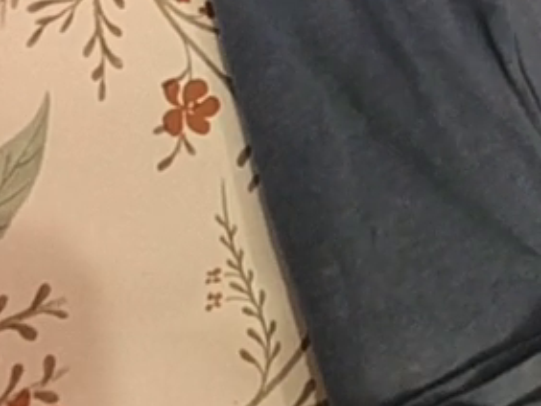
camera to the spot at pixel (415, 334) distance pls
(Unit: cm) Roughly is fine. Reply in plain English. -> The spot at pixel (415, 334) sits about 14 centimetres away.
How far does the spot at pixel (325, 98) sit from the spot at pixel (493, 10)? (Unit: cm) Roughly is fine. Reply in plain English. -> roughly 5 centimetres
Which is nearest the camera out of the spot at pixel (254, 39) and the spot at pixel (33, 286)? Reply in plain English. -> The spot at pixel (33, 286) is closest.
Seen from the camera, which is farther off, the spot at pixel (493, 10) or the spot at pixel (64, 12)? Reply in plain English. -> I'd go with the spot at pixel (493, 10).
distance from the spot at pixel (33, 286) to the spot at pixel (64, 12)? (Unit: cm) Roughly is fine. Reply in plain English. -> My estimate is 6 centimetres.
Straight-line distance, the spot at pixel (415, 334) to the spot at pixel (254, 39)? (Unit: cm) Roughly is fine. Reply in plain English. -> 7 centimetres or so.
